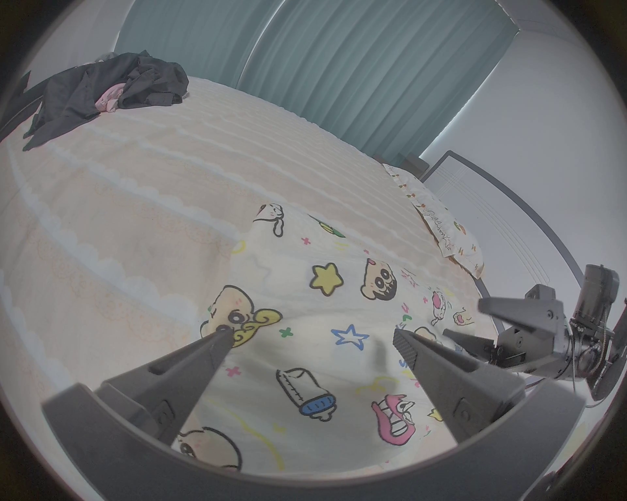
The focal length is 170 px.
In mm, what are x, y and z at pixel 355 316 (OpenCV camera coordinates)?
(29, 45, 108)

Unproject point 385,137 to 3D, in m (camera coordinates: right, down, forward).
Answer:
(0.643, -0.995, 1.251)

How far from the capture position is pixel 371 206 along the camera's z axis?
1.172ft

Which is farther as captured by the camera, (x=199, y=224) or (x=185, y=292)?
(x=199, y=224)

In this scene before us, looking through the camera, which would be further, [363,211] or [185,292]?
[363,211]

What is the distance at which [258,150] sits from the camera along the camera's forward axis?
0.861 ft

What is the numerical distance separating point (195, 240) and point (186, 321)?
61 mm

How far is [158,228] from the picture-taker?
0.10 metres

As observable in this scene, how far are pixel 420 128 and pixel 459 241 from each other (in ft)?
4.32

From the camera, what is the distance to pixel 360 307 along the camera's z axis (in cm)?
11.4

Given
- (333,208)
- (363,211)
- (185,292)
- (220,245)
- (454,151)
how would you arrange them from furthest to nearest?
(454,151)
(363,211)
(333,208)
(220,245)
(185,292)

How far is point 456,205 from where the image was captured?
838mm

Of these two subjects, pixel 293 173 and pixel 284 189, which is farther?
pixel 293 173

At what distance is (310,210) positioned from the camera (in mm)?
219

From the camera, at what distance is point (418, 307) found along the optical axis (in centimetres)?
14.0

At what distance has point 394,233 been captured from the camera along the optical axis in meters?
0.33

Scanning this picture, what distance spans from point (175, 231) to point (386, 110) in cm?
162.9

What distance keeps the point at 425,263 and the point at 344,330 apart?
1.041ft

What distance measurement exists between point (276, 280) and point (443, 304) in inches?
7.76

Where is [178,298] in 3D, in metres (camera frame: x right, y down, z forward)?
(-0.080, 0.029, 0.083)

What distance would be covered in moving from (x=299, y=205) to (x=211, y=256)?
5.27 inches

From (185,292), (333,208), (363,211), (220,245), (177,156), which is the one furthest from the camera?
(363,211)

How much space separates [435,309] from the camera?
0.15m
